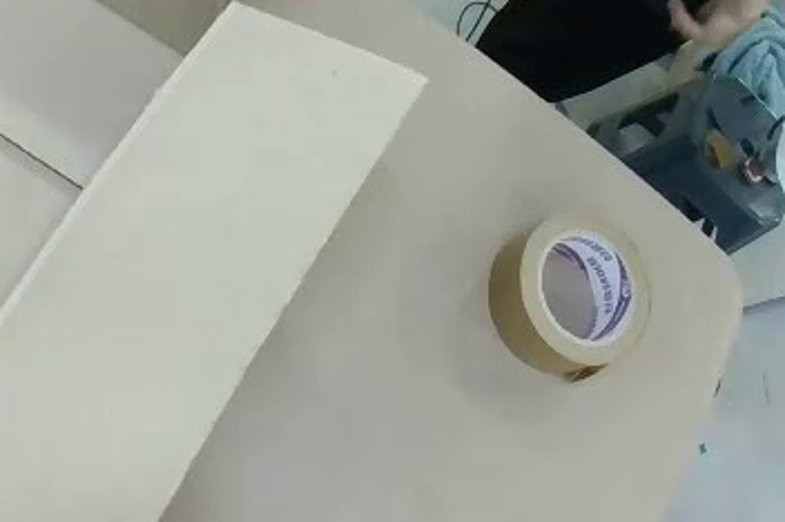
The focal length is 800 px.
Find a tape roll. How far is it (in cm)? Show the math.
Pixel: (569, 293)
Edges: (533, 230), (607, 365)
Span in pixels = √((607 - 533)² + (365 - 230)²) = 154 px
Physical span ≈ 10.6 cm
Depth = focal length · physical span / span in pixels = 800 · 10.6 / 154 = 55.1 cm
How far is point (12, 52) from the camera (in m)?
0.499
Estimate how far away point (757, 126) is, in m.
1.338
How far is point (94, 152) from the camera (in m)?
0.504
